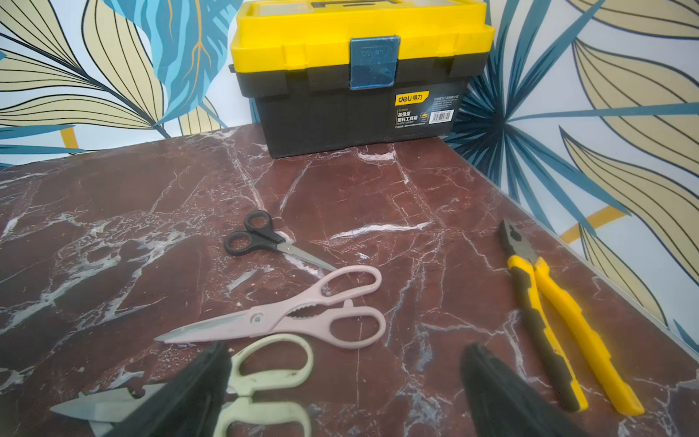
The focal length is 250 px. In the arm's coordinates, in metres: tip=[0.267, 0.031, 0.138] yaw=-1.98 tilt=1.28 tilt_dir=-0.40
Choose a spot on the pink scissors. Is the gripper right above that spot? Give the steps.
Pink scissors: at (265, 319)
Where the gripper would land: (350, 423)
Error right in the image ≈ -0.077 m
Error up in the image ≈ 0.068 m
Image right, in the arm's axes = (cos(yaw), sin(yaw)) = (cos(-1.98), sin(-1.98)) = (-0.398, -0.917)
Image up, in the arm's axes = (-sin(yaw), cos(yaw)) = (0.917, -0.398)
Move = error right × image right + error up × image up = -0.077 × (-0.398, -0.917) + 0.068 × (0.917, -0.398) = (0.093, 0.044) m
New position = tip + move = (0.267, 0.031) + (0.093, 0.044) = (0.360, 0.075) m
Distance to move = √(0.093² + 0.044²) = 0.103 m
Lined up (within 0.02 m)? 0.103 ≥ 0.02, so no
